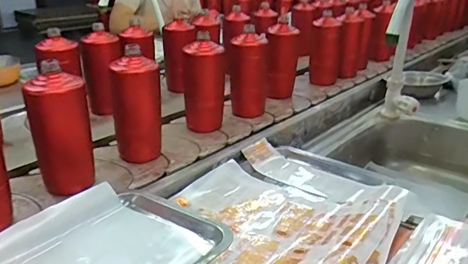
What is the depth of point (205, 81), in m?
0.818
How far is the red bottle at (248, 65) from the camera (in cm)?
91.0
